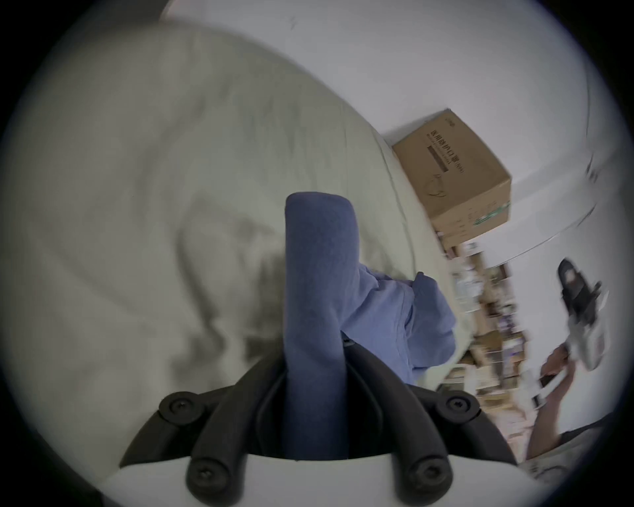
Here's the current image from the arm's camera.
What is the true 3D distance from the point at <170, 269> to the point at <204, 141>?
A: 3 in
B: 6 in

B: 6 in

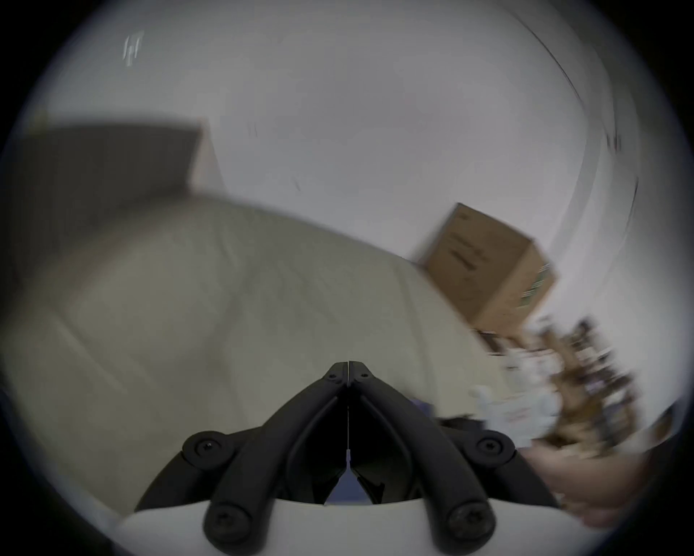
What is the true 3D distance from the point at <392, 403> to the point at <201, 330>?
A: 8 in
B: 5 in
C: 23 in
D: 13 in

D: 13 in

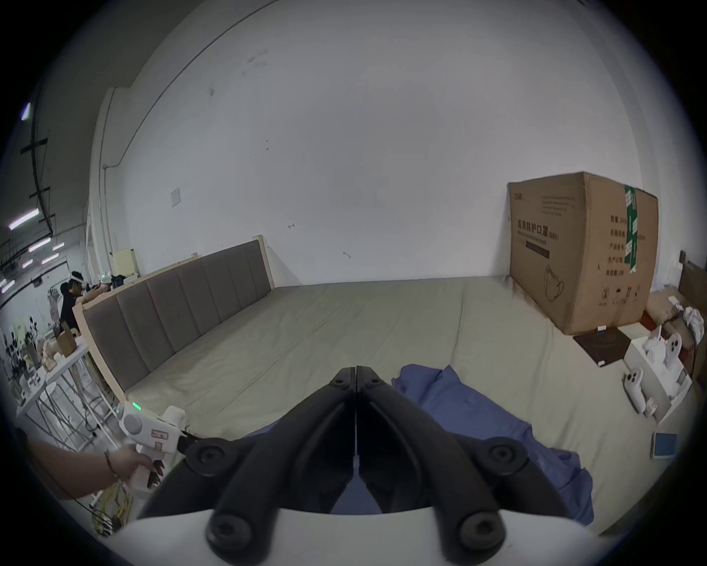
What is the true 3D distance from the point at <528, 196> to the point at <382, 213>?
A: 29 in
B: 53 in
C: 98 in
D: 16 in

A: 29 in

